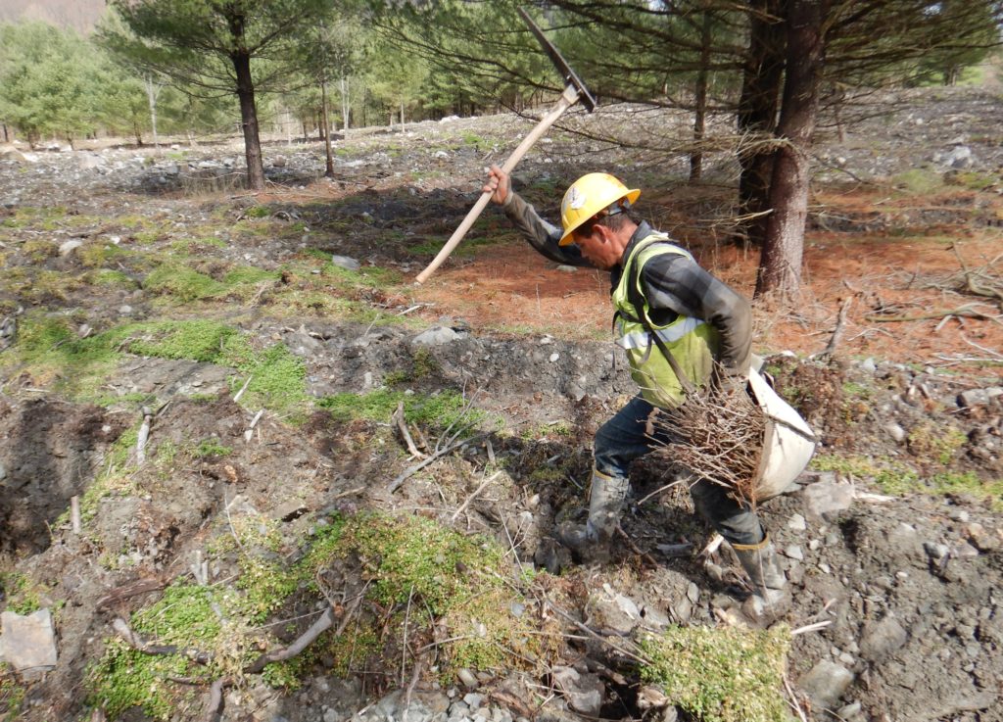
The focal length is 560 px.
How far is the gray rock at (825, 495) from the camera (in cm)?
304.9
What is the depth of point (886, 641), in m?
2.39
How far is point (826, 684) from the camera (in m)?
2.33
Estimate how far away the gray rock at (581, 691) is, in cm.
233.2
